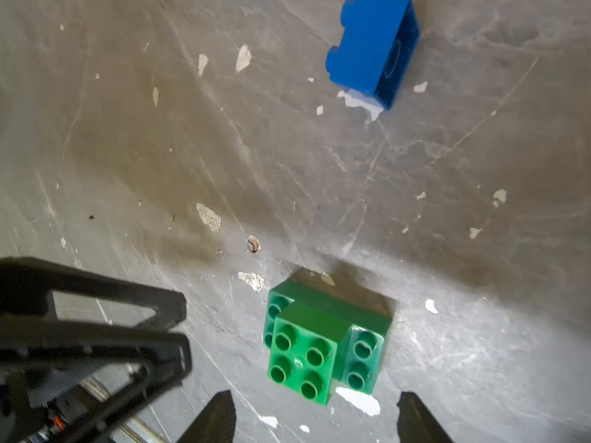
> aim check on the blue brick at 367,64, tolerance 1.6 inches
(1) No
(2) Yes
1
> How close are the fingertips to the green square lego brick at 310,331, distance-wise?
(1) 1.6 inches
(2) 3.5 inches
1
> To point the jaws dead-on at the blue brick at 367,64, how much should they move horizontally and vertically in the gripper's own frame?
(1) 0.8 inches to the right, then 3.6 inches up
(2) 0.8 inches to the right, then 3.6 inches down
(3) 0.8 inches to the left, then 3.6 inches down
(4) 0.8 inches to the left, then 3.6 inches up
1
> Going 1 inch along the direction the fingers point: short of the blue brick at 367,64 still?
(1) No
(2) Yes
2
